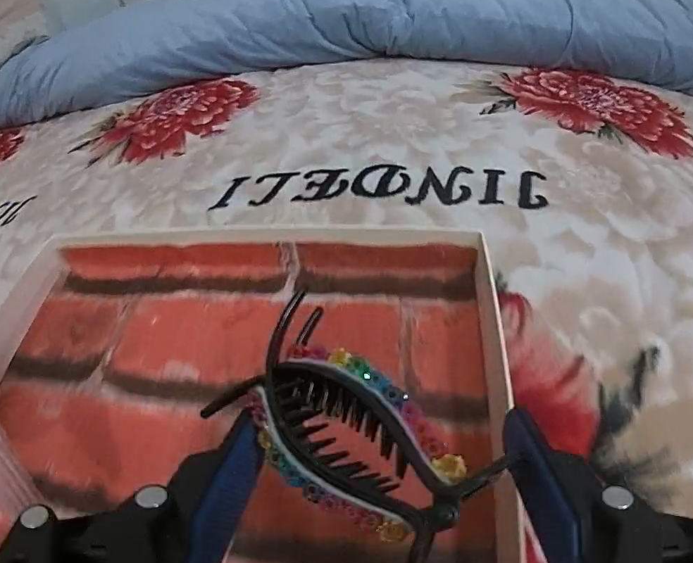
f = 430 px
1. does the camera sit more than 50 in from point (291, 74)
Nope
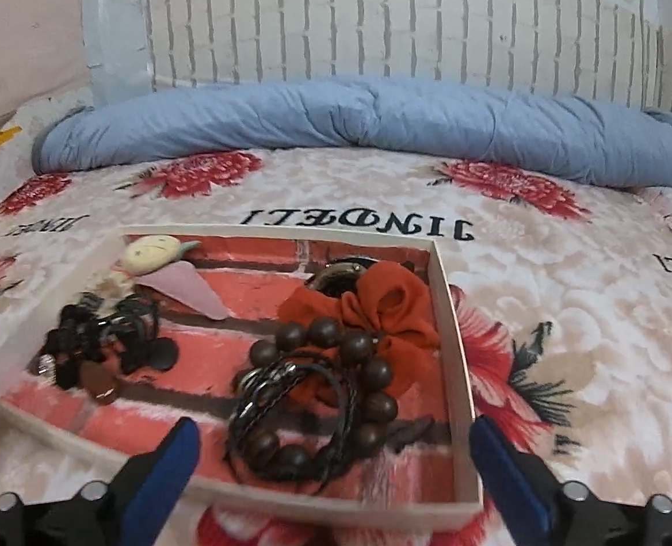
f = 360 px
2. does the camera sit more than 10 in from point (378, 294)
Nope
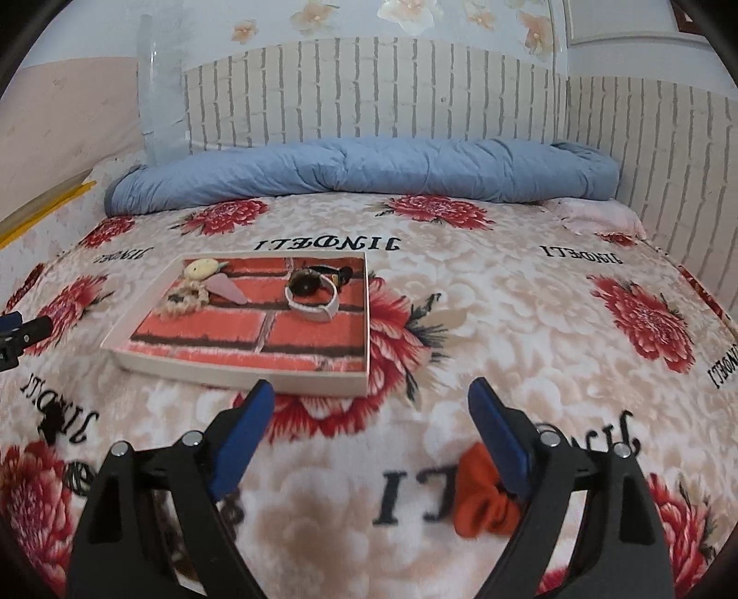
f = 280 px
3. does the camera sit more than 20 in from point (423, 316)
Nope
